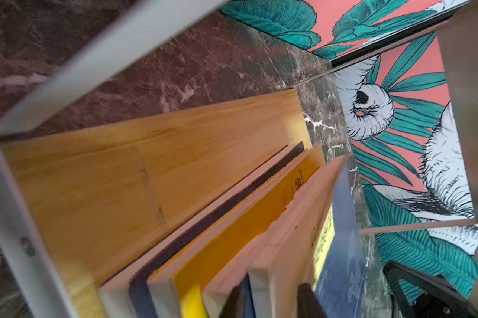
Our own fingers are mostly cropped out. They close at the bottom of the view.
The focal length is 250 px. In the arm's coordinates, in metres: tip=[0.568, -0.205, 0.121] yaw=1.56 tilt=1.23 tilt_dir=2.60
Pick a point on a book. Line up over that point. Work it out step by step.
Book: at (124, 293)
Spot straight below the gripper: (266, 299)
Gap right in the picture ≈ -0.029 m
Gap up in the picture ≈ 0.002 m
Picture right, in the arm's axes = (cos(yaw), sin(yaw)) = (cos(1.56), sin(1.56)) = (0.011, 1.000)
Picture up, in the arm's axes = (-sin(yaw), cos(yaw)) = (-1.000, 0.011)
Move = gap right × picture right + gap up × picture up = -0.029 × (0.011, 1.000) + 0.002 × (-1.000, 0.011) = (-0.002, -0.029) m
New position = tip + move = (0.568, -0.205) + (-0.002, -0.029) = (0.566, -0.234) m
Length of the move = √((-0.002)² + (-0.029)²) = 0.029 m
Already lined up (within 0.02 m)? 0.029 ≥ 0.02, so no
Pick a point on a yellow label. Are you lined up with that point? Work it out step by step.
Yellow label: at (327, 232)
Spot straight below the gripper: (266, 299)
Gap right in the picture ≈ 0.080 m
Gap up in the picture ≈ 0.037 m
Picture right, in the arm's axes = (cos(yaw), sin(yaw)) = (cos(1.56), sin(1.56)) = (0.011, 1.000)
Picture up, in the arm's axes = (-sin(yaw), cos(yaw)) = (-1.000, 0.011)
Move = gap right × picture right + gap up × picture up = 0.080 × (0.011, 1.000) + 0.037 × (-1.000, 0.011) = (-0.036, 0.080) m
New position = tip + move = (0.568, -0.205) + (-0.036, 0.080) = (0.532, -0.125) m
Length of the move = √((-0.036)² + 0.080²) = 0.088 m
Lined up (within 0.02 m)? 0.088 ≥ 0.02, so no
